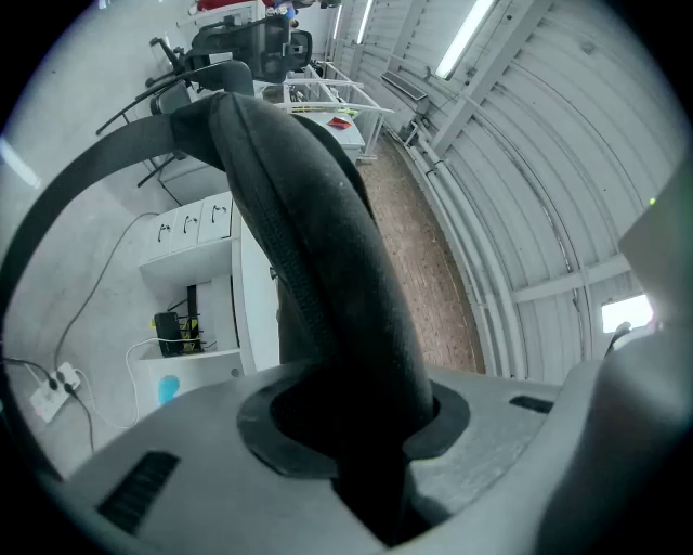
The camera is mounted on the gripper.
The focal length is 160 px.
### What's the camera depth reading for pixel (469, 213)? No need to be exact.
~1275 mm

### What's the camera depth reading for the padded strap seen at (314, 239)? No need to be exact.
~59 mm

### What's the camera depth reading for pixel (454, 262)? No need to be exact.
~1604 mm

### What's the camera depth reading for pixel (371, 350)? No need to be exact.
~60 mm

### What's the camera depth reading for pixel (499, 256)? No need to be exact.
~1360 mm

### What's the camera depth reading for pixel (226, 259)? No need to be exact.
~851 mm

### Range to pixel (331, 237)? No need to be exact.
~59 mm

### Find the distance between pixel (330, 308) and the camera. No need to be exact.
~63 mm

